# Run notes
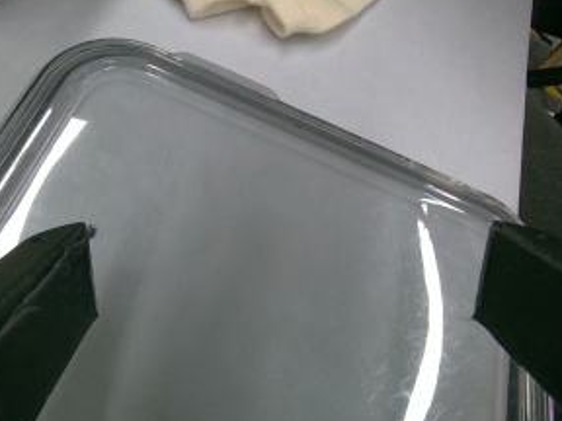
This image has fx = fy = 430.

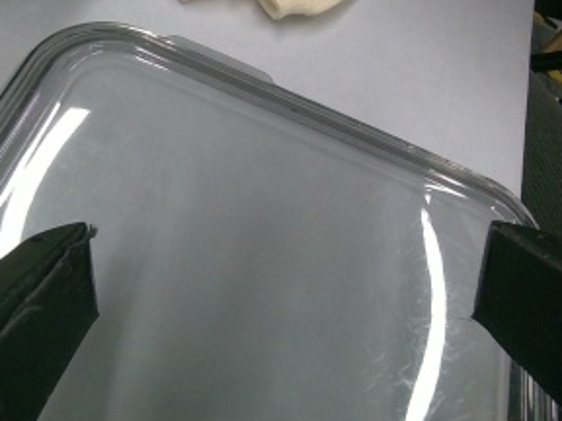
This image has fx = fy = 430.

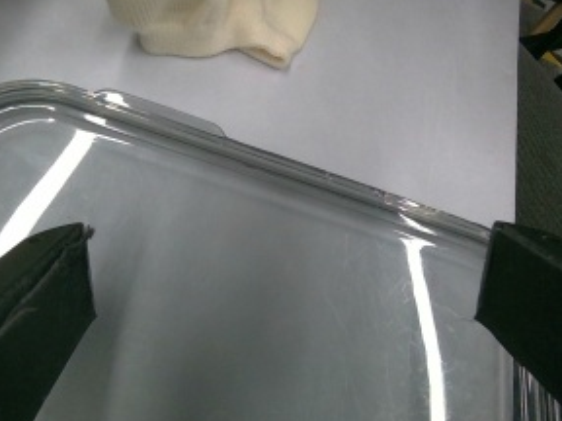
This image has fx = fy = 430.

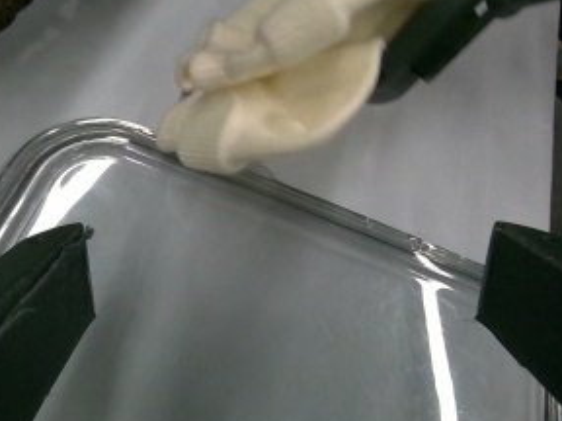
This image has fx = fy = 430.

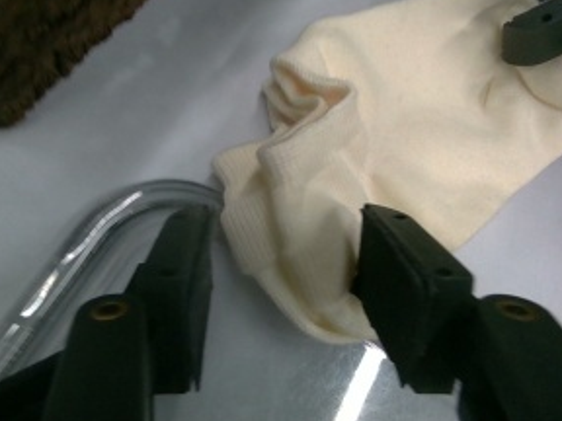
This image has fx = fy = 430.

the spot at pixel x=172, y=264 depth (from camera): 7.3 cm
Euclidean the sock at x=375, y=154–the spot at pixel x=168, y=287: 8.2 cm
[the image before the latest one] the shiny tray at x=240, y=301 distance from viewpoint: 13.2 cm
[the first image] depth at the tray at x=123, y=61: 15.0 cm
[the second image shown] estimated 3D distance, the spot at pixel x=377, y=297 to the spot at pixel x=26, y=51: 14.5 cm
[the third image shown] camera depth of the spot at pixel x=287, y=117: 15.4 cm
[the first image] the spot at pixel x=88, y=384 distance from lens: 11.0 cm
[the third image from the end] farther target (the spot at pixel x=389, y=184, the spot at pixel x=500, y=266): the spot at pixel x=389, y=184
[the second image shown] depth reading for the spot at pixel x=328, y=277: 14.4 cm
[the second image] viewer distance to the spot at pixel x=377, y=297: 14.8 cm
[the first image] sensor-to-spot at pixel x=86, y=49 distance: 14.7 cm
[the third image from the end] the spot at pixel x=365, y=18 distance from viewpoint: 18.6 cm
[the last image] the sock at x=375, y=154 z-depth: 12.8 cm
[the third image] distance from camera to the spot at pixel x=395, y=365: 13.4 cm
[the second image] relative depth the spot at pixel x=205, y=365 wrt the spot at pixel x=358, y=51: -6.8 cm
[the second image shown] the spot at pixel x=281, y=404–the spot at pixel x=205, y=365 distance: 2.5 cm
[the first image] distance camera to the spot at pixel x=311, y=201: 15.8 cm
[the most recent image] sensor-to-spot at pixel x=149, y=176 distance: 11.9 cm
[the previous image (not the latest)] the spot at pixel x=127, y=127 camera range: 14.1 cm
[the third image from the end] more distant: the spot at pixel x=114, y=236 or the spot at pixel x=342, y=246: the spot at pixel x=342, y=246
